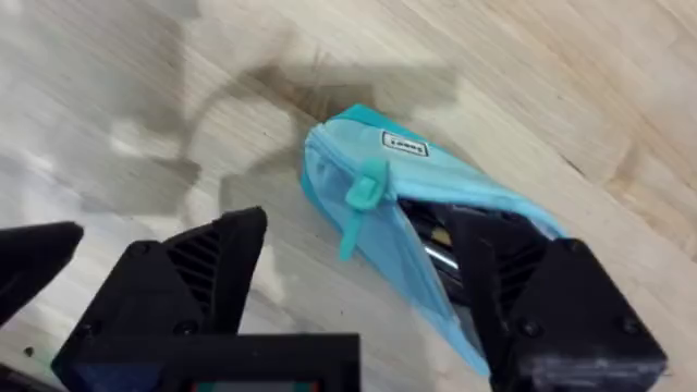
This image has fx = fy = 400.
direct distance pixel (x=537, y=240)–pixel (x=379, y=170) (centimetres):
9.2
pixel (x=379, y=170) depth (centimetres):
20.7
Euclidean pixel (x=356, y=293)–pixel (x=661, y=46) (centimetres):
31.5
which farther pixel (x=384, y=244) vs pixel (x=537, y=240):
pixel (x=384, y=244)
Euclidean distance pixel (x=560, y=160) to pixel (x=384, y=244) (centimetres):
17.7
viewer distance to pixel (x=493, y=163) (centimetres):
31.9
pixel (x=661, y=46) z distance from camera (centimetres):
31.7
